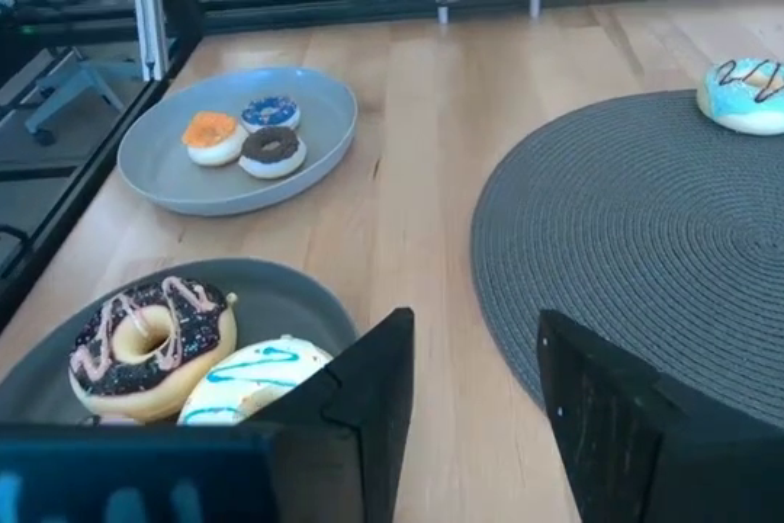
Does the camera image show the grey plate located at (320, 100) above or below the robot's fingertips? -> above
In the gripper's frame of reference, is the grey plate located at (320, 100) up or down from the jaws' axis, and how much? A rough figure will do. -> up by 0.04 metres
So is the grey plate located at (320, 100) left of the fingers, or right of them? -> left
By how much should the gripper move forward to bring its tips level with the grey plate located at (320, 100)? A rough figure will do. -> around 0.36 metres
